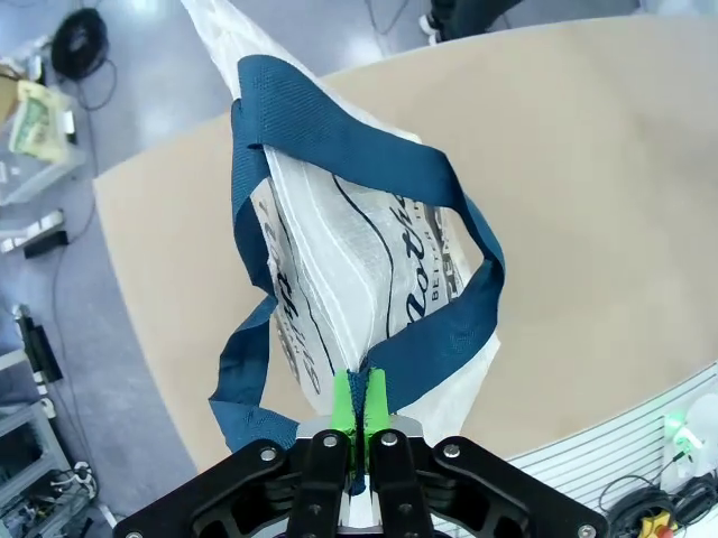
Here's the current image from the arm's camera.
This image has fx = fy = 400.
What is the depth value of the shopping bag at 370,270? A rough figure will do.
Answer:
The depth of the shopping bag at 370,270 is 15 cm.
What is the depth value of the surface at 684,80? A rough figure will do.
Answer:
The depth of the surface at 684,80 is 44 cm.
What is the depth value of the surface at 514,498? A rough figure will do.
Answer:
The depth of the surface at 514,498 is 8 cm.
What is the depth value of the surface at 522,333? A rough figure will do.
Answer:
The depth of the surface at 522,333 is 53 cm.
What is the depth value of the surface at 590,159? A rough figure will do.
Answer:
The depth of the surface at 590,159 is 48 cm.
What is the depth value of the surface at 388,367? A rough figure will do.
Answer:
The depth of the surface at 388,367 is 16 cm.
